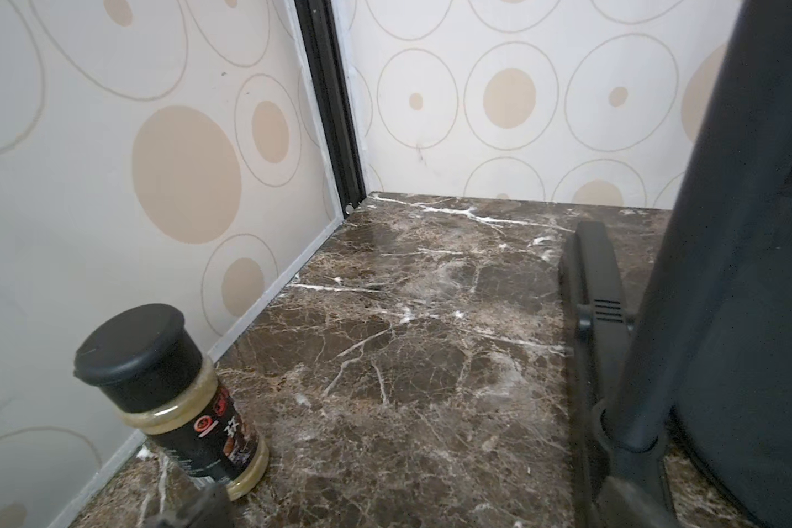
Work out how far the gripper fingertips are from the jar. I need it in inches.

4.9

